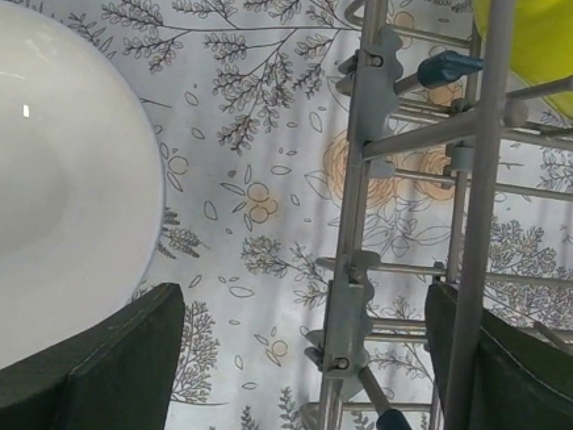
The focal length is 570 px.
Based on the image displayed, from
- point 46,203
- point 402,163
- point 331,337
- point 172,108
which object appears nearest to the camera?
point 331,337

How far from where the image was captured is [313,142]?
0.260 metres

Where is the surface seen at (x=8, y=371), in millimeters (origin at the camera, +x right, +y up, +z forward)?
(-43, -25, 90)

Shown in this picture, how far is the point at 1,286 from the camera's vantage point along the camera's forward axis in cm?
20.4

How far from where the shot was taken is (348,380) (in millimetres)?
181

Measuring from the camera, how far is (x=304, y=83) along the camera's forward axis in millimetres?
259

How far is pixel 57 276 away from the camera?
205mm

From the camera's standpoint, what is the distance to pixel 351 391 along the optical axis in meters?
0.182

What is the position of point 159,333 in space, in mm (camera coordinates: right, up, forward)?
(-28, -26, 126)

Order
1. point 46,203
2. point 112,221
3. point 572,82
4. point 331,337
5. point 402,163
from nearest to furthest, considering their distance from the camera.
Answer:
point 572,82 < point 331,337 < point 112,221 < point 46,203 < point 402,163

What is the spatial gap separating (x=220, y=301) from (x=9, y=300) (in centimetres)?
8.7

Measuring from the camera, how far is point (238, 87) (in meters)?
0.253

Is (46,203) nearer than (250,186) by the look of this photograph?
Yes

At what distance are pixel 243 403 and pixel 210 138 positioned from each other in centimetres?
12.0

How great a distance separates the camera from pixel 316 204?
0.262 meters

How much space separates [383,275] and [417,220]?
3.2cm

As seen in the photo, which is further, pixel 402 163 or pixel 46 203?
pixel 402 163

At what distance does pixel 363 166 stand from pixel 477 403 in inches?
3.59

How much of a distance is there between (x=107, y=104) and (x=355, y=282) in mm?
101

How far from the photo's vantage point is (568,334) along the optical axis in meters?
0.291

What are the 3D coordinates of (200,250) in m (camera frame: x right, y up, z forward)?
(-0.038, -0.016, 0.252)

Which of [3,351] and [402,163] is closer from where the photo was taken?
[3,351]

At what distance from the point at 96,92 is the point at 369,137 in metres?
0.092
